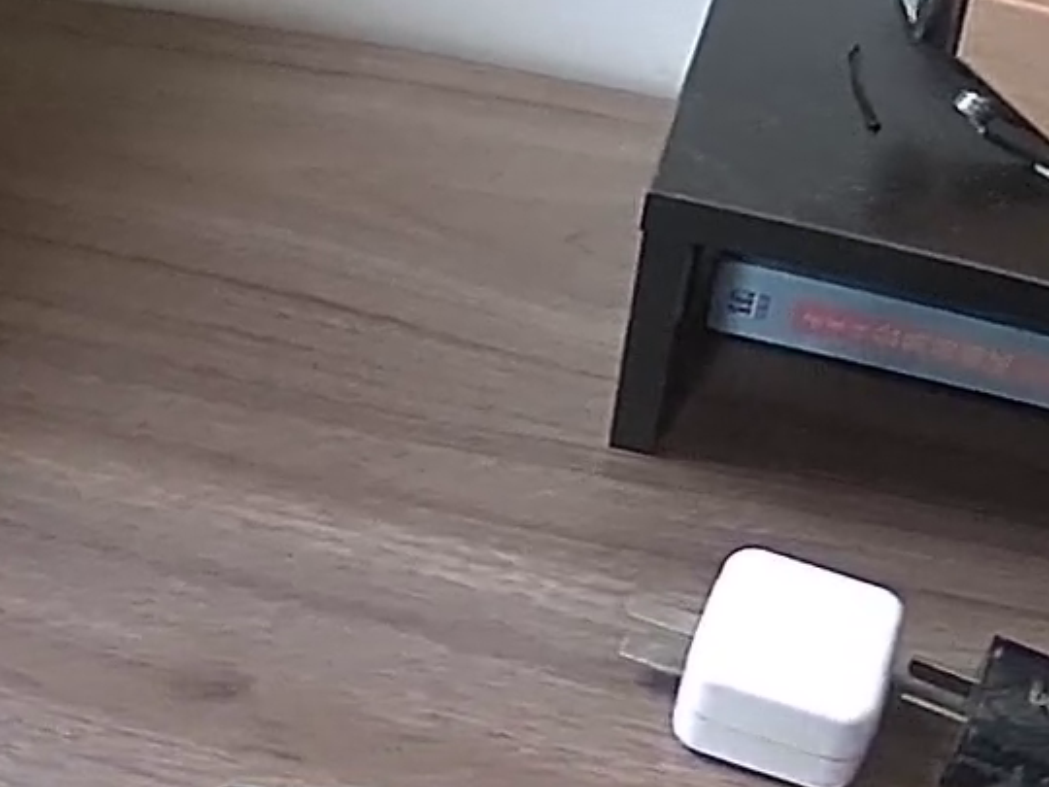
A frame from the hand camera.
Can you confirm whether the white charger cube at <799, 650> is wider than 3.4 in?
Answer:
No
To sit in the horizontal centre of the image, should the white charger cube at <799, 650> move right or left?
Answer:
left
